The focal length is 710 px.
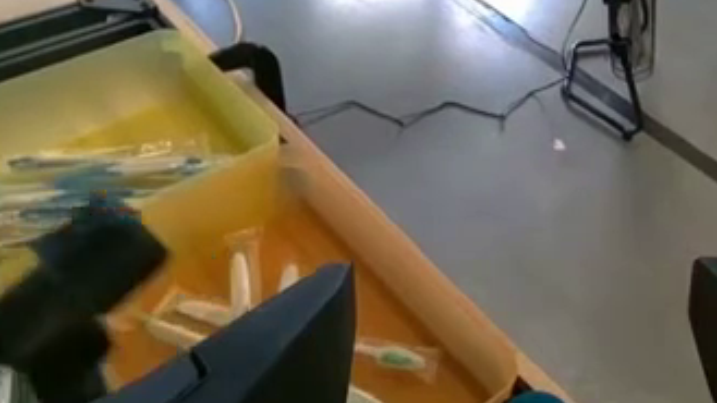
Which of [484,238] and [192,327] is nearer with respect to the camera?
[192,327]

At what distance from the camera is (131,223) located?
0.258 m

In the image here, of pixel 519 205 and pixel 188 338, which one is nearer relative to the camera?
pixel 188 338

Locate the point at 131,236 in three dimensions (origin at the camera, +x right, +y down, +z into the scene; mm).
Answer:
(-76, 11, 256)

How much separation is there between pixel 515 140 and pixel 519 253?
1.300ft

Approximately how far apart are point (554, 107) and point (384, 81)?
1.662 feet

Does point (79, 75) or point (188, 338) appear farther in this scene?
point (79, 75)

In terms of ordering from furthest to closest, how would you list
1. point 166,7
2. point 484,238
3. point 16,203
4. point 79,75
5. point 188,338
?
point 484,238
point 166,7
point 79,75
point 16,203
point 188,338

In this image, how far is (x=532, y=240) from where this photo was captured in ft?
5.449

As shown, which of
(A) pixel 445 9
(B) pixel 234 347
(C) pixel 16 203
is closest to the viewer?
(B) pixel 234 347

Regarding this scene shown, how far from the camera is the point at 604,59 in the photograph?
84.10 inches

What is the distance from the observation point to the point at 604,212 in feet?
5.620

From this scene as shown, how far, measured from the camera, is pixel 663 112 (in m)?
1.979

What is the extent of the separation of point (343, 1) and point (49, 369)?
2.265 meters

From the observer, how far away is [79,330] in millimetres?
253

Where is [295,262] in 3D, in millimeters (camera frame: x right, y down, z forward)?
(-44, 44, 537)

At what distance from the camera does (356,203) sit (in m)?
0.522

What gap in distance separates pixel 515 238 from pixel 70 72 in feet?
3.988

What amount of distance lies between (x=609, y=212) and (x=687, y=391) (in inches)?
19.47

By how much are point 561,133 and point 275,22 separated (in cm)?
99.1

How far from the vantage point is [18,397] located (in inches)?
8.72

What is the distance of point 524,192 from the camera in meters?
1.767

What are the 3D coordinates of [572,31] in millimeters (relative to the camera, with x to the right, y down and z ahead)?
(717, -570, 2263)
